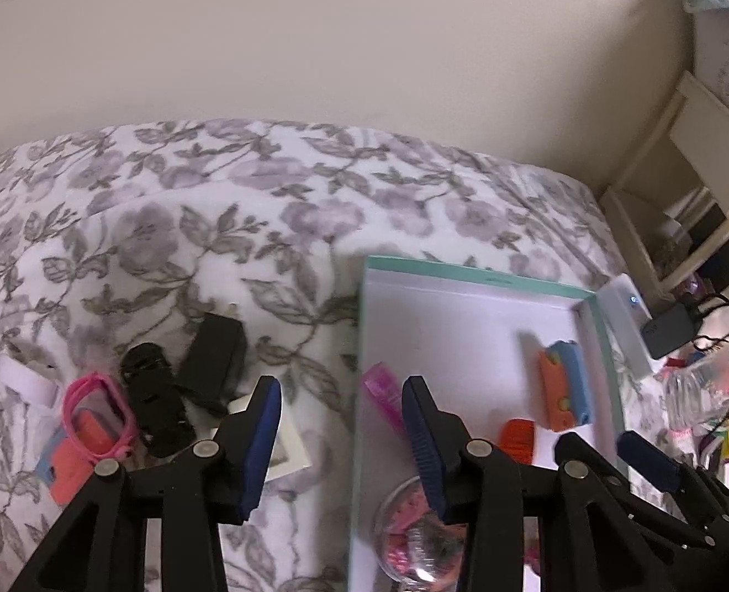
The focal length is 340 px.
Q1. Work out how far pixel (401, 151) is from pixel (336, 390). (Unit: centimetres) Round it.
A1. 27

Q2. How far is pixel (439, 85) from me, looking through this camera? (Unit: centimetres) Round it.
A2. 34

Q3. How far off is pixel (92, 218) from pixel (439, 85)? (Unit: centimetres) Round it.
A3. 40

